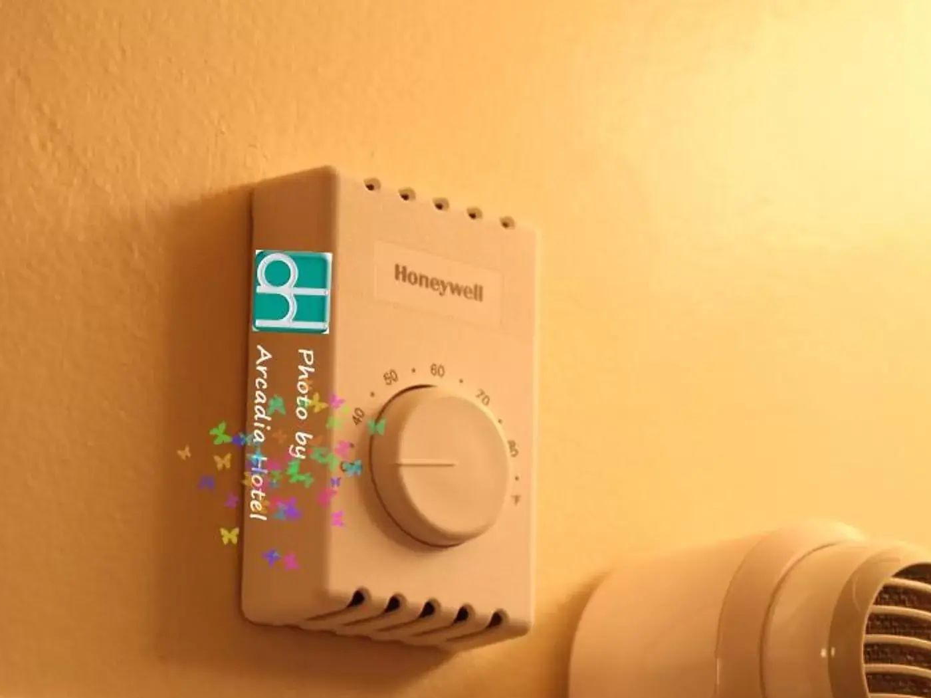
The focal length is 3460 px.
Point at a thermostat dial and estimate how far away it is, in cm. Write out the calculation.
Position in the image: (439, 465)
Edges: (413, 389), (465, 541)
Apparent span = sqrt((465 - 413)^2 + (541 - 389)^2) = 161 px
True span: about 3.9 cm
Distance from the camera = focal length * true span / apparent span = 3460 * 3.9 / 161 = 83.8 cm
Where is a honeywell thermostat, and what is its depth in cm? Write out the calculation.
Position in the image: (389, 415)
Edges: (373, 180), (401, 639)
Apparent span = sqrt((401 - 373)^2 + (639 - 180)^2) = 460 px
True span: about 11.1 cm
Distance from the camera = focal length * true span / apparent span = 3460 * 11.1 / 460 = 83.5 cm
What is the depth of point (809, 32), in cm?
101.2
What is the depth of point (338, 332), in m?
0.83
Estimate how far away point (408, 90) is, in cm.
88.5
